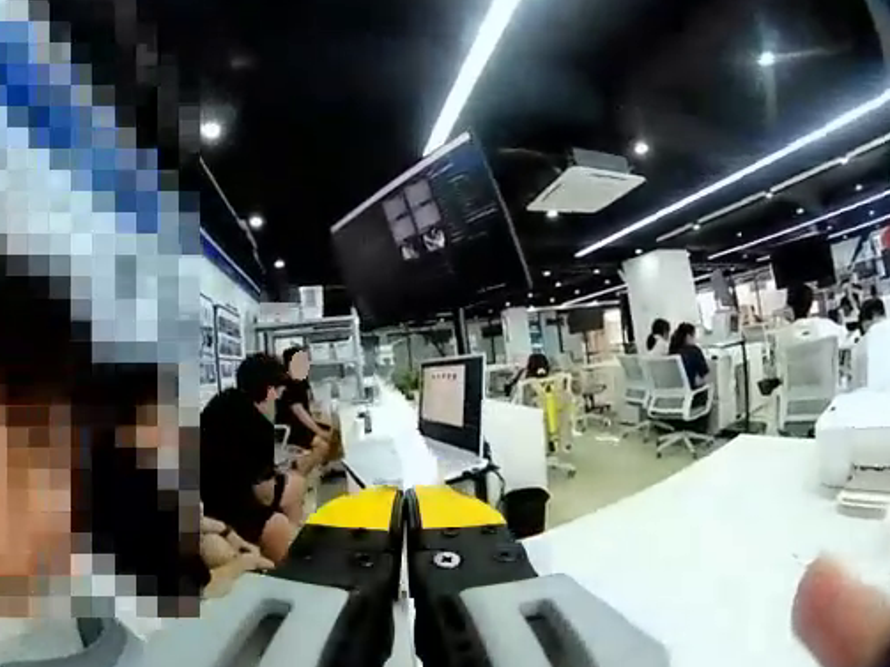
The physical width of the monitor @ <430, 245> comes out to 34.9 centimetres.
